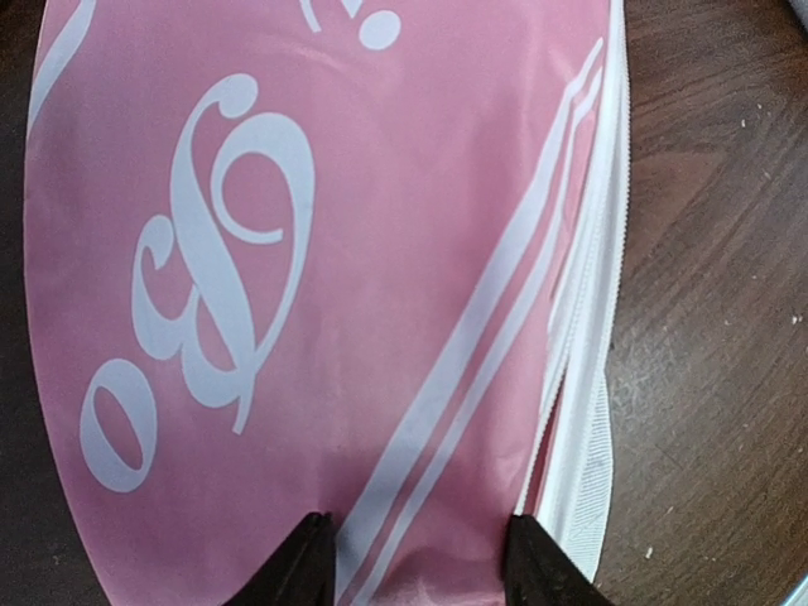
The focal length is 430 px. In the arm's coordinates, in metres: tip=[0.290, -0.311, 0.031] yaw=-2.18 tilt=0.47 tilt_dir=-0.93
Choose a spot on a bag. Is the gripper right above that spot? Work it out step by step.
Bag: at (323, 226)
Where the gripper would land: (411, 513)
Gap right in the image ≈ -0.023 m
Gap up in the image ≈ 0.075 m
Image right, in the arm's axes = (cos(yaw), sin(yaw)) = (cos(-2.18), sin(-2.18)) = (-0.572, -0.820)
Image up, in the arm's axes = (-sin(yaw), cos(yaw)) = (0.820, -0.572)
Move = gap right × image right + gap up × image up = -0.023 × (-0.572, -0.820) + 0.075 × (0.820, -0.572) = (0.075, -0.024) m
New position = tip + move = (0.290, -0.311) + (0.075, -0.024) = (0.365, -0.335) m
Distance to move = √(0.075² + (-0.024)²) = 0.079 m
Lined up (within 0.02 m)? 0.079 ≥ 0.02, so no
